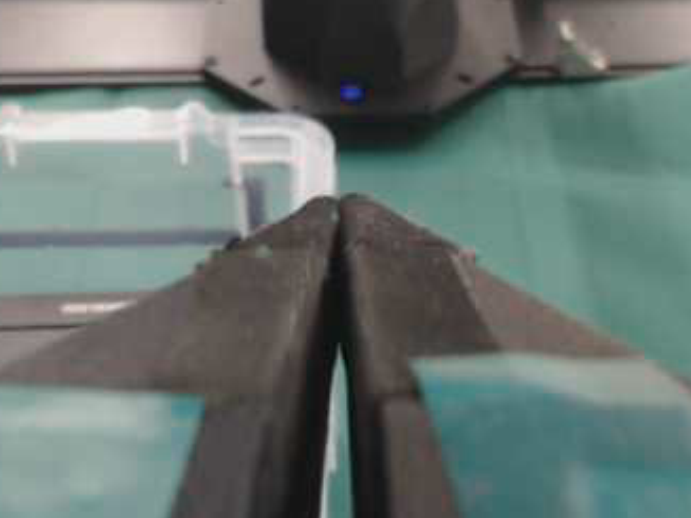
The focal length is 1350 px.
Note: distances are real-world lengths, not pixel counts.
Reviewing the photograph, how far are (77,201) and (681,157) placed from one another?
1.199 ft

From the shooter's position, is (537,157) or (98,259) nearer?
(98,259)

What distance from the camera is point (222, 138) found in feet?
1.843

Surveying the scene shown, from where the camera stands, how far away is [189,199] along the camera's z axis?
1.926 ft

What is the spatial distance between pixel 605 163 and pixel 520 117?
0.056 m

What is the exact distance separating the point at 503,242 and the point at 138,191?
229 millimetres

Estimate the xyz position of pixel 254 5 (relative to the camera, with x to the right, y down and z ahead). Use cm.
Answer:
(-5.8, -16.1, 85.0)

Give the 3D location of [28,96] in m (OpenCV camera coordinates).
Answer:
(-0.197, -0.101, 0.827)

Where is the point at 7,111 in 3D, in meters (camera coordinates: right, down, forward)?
(-0.141, -0.062, 0.558)

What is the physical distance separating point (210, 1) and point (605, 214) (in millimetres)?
296

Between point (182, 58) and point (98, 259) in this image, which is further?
point (182, 58)

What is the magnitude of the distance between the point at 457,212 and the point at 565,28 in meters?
0.160

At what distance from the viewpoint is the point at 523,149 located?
2.559 feet

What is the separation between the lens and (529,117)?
79.2 centimetres

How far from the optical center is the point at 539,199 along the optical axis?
0.760 meters

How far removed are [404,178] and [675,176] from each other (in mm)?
155

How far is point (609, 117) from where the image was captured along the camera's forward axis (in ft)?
2.592

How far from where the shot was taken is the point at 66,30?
2.912 feet

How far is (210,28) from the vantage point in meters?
0.840

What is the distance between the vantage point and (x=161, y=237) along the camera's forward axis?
0.603 metres
